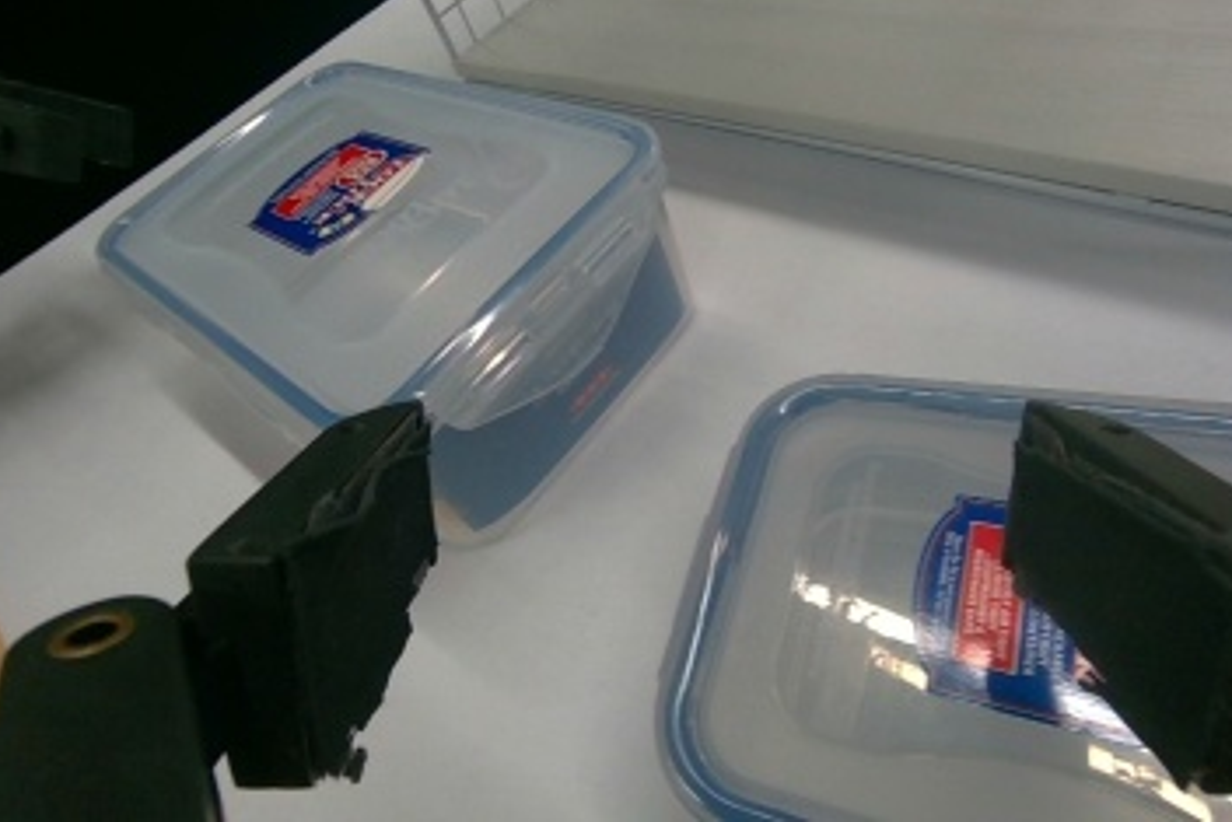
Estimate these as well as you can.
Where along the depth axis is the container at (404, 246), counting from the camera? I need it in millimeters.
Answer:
213 mm
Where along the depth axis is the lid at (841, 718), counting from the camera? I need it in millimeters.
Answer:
124 mm
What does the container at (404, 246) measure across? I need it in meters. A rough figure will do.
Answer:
0.12 m
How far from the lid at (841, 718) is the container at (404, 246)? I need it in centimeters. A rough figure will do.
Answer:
16 cm
